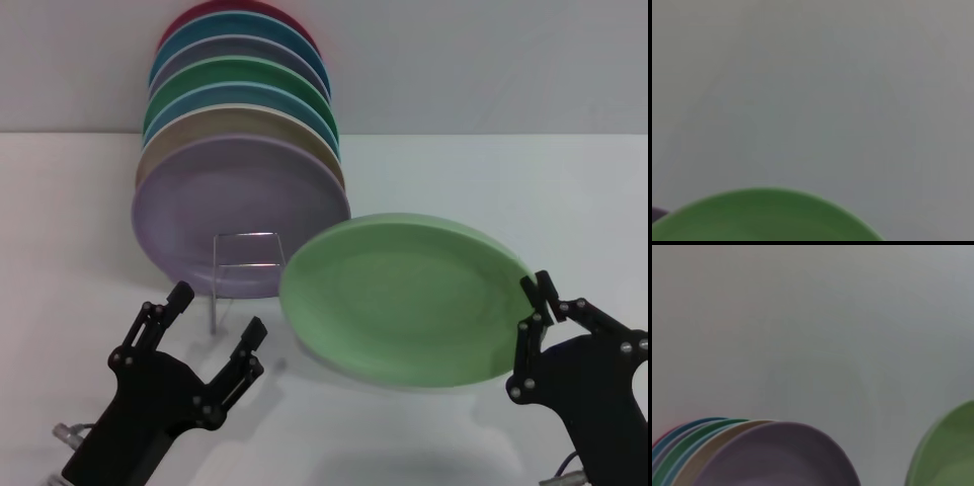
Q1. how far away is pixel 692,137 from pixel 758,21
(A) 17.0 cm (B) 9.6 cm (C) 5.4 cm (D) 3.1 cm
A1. (A)

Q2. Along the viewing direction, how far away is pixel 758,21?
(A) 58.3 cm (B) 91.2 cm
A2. (A)

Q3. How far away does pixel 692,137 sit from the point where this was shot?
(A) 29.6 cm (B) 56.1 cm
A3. (B)

